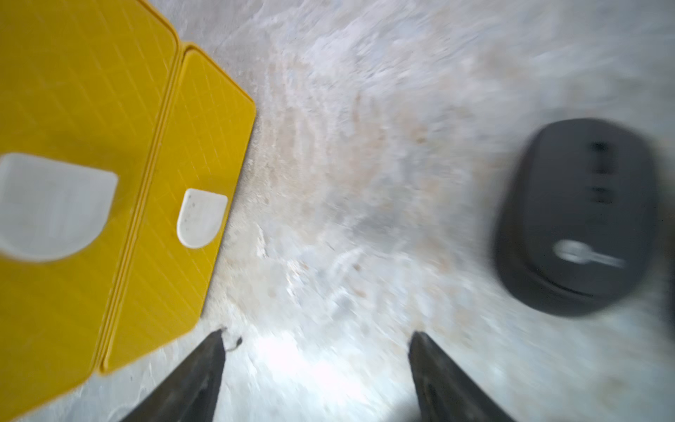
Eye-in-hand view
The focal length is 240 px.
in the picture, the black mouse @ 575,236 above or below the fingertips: above
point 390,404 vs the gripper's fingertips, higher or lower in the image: lower
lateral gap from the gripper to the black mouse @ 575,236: right by 120 millimetres
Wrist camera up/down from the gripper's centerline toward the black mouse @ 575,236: up
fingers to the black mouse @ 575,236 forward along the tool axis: 35 millimetres
